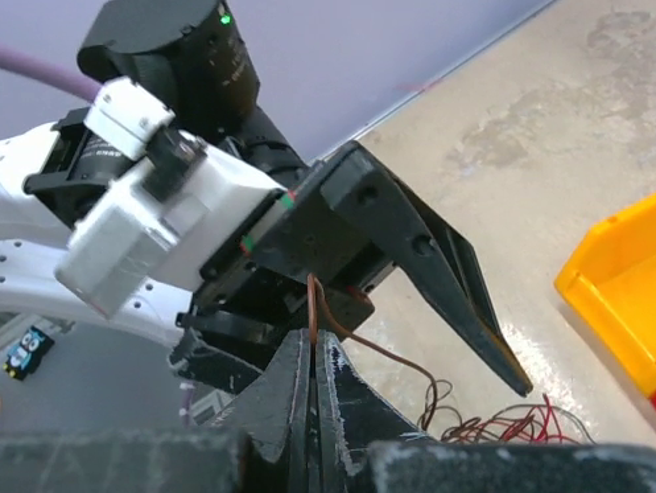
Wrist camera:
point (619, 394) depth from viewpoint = 0.411 metres.
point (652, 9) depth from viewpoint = 0.628 metres.
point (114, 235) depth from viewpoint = 0.163 metres.
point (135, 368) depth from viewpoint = 0.628 metres.
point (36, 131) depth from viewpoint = 0.318 metres.
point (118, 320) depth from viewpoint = 0.431 metres.
